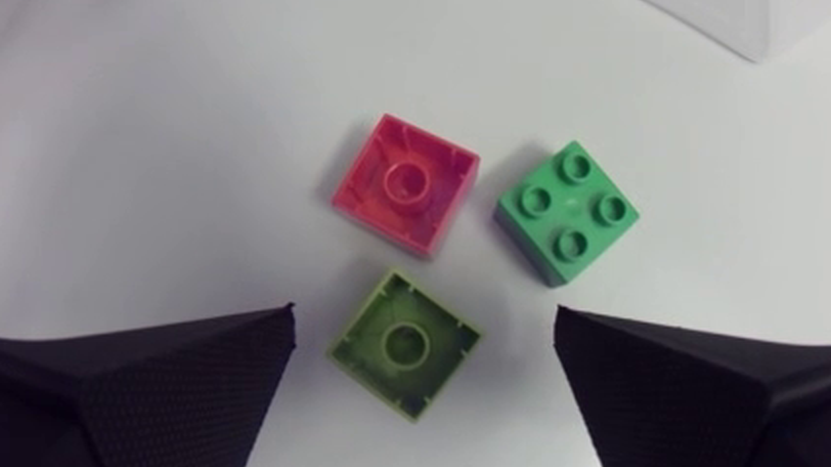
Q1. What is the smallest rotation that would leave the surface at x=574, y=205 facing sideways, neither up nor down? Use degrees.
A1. 88°

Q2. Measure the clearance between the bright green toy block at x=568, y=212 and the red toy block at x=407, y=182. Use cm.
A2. 1.0 cm

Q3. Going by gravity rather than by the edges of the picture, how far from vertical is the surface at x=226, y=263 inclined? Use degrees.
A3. 90°

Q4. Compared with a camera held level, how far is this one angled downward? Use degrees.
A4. 78°

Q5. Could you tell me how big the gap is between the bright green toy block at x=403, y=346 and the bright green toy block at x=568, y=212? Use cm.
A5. 2.4 cm

